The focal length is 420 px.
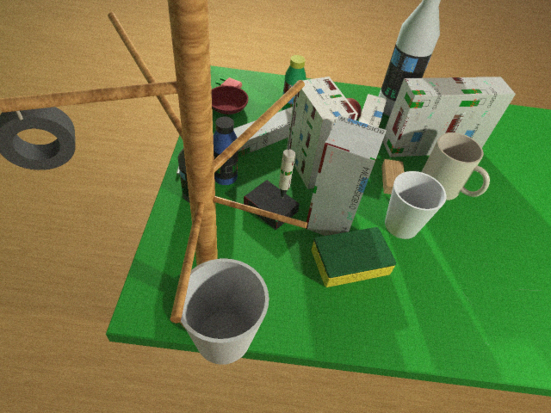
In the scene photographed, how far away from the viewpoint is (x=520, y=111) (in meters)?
1.003

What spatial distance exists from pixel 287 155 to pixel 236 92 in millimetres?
436

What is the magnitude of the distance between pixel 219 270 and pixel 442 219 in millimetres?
532

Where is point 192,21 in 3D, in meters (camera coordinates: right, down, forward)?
(-0.055, -0.122, 0.274)

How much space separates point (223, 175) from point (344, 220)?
9.19 inches

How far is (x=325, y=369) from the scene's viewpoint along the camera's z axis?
4.726 feet

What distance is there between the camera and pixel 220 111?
0.872 metres

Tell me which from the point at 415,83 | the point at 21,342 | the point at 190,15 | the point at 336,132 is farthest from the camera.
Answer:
the point at 21,342

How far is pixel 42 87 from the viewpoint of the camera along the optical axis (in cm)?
229.4

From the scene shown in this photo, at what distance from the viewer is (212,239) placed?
1.542ft

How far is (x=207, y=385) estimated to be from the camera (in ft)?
4.505

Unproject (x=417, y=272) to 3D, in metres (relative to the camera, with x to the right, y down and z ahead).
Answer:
(0.233, 0.108, 0.682)

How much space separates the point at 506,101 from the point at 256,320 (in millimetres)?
689

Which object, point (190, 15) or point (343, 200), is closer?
point (190, 15)

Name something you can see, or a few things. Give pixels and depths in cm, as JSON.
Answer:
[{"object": "box", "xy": [343, 175], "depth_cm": 59.9}, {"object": "block", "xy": [391, 174], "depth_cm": 79.5}]

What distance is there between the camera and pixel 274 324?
602 mm

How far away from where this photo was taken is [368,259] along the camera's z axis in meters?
0.647

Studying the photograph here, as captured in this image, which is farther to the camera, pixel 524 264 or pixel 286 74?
pixel 286 74
